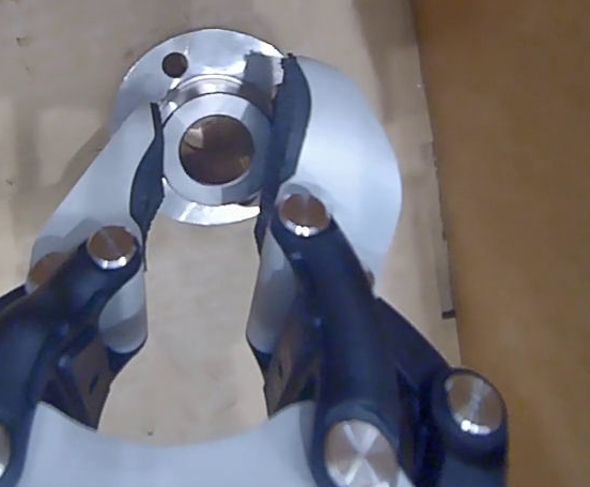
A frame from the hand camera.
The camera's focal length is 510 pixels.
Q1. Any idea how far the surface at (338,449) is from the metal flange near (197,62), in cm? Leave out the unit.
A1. 9.1

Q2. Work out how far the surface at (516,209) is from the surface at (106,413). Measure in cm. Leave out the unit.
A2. 14.9

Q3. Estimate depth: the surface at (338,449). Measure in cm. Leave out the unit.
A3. 6.6

